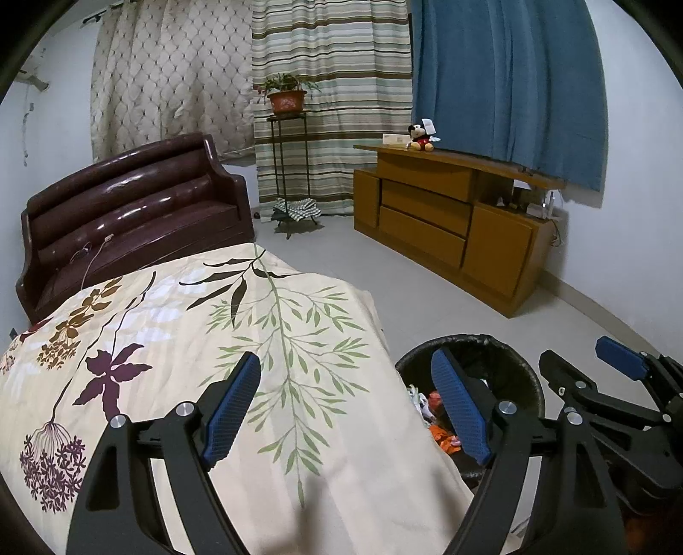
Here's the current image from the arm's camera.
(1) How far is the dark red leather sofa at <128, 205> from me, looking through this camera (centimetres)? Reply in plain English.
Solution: It's about 144.0 cm away.
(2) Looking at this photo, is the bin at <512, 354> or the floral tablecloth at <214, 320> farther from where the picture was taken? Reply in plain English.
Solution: It's the bin.
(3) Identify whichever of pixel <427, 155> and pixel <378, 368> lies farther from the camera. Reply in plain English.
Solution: I'd go with pixel <427, 155>.
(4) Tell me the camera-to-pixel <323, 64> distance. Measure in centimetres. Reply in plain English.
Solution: Maybe 158.9 cm.
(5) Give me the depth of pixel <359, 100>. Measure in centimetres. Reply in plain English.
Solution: Approximately 172.2 cm.
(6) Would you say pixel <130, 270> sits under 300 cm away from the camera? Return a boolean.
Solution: true
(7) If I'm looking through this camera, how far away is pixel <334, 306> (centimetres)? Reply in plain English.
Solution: 31.2 cm.
